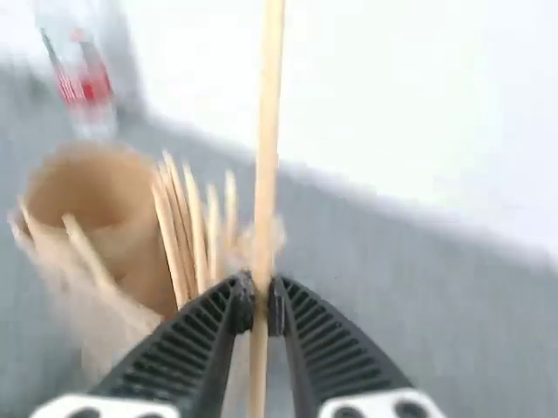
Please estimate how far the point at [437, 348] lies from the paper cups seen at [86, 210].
roughly 33.2 cm
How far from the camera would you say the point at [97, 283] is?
Its depth is about 23.8 cm.
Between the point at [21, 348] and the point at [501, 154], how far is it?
The distance is about 49.4 cm.
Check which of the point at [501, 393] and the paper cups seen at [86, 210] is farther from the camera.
Probably the point at [501, 393].
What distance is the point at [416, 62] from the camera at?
The camera is 39.9 cm from the point at [416, 62].
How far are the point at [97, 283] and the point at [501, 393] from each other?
Somewhere around 35.1 cm.
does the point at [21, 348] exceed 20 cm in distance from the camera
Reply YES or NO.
YES
